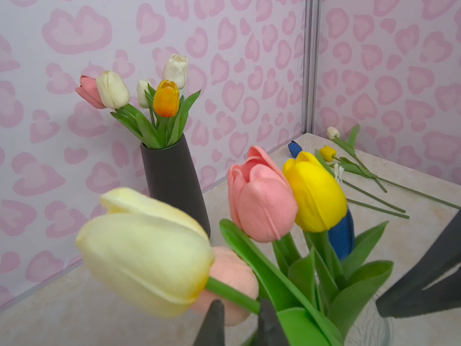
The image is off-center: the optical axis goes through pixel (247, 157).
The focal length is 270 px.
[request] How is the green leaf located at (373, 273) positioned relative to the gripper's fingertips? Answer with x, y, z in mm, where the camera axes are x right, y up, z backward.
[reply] [94, -22, -92]
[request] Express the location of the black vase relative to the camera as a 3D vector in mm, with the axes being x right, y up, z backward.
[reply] [-108, -14, -423]
